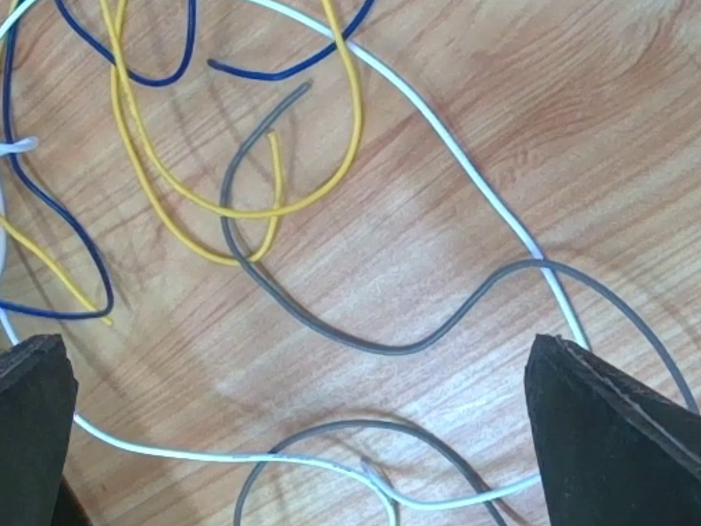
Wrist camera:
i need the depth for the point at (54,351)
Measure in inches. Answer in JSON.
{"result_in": 5.5}

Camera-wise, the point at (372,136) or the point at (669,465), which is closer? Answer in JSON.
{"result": "point at (669,465)"}

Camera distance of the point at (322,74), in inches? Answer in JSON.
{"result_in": 9.0}

